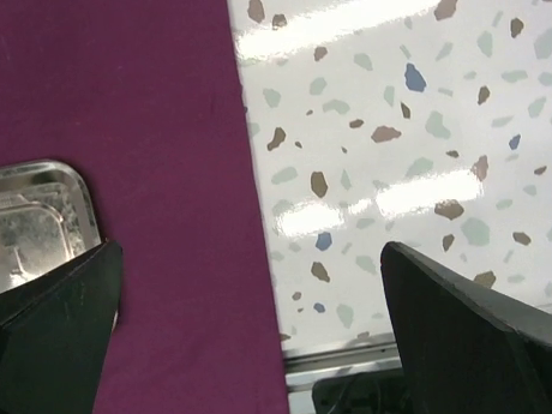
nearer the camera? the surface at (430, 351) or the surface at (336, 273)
the surface at (430, 351)

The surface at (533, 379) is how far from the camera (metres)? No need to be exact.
0.07 m

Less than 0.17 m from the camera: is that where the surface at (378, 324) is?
no

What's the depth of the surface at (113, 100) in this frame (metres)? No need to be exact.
0.37 m

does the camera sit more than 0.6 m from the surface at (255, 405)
no

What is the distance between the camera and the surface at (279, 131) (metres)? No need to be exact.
0.36 m

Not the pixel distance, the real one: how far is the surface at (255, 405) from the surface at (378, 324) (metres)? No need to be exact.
0.13 m

